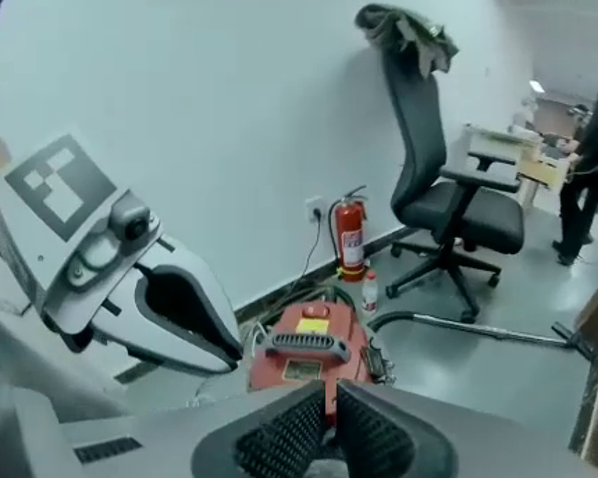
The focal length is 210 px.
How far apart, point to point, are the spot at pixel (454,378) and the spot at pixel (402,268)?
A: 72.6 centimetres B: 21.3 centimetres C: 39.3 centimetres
A
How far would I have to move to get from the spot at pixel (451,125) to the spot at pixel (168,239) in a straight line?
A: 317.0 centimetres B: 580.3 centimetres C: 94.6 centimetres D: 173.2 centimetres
D
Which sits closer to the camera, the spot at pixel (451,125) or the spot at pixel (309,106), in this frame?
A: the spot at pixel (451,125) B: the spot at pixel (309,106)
B
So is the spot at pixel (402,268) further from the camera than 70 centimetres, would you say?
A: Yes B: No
A
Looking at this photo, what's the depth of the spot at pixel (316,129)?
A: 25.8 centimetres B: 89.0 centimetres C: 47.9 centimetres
B
